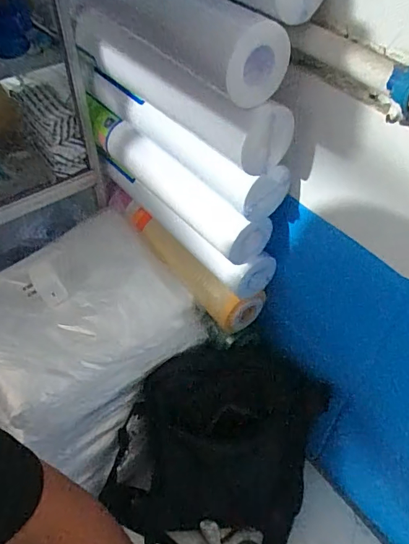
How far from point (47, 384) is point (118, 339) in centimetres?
8.9

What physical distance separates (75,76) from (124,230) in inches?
7.83

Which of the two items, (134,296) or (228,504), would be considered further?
(228,504)

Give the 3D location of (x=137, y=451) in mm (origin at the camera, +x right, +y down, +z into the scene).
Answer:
(-87, 237, 600)

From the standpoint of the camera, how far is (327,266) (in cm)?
48.1

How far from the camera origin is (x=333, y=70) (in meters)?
0.334

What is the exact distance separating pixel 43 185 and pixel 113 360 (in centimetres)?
25.3

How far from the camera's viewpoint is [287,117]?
14.32 inches

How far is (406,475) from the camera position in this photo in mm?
550

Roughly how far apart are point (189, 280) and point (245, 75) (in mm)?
299

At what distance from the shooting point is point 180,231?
539 millimetres

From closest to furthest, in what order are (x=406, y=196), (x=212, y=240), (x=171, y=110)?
(x=406, y=196), (x=171, y=110), (x=212, y=240)

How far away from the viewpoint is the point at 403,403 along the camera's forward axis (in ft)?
1.700

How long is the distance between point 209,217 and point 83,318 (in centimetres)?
20.2

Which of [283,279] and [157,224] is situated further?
[157,224]

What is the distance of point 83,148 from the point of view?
0.607m

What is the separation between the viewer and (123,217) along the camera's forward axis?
621 millimetres

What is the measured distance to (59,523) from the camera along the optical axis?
0.338m

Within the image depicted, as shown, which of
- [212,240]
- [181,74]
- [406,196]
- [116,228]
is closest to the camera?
[406,196]

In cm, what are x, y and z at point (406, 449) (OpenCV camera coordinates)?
(24.4, 21.5, 53.8)

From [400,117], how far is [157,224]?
372 mm

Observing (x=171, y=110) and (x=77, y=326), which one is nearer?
(x=171, y=110)

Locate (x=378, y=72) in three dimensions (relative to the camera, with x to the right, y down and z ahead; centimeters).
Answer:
(11.7, -13.4, 29.8)
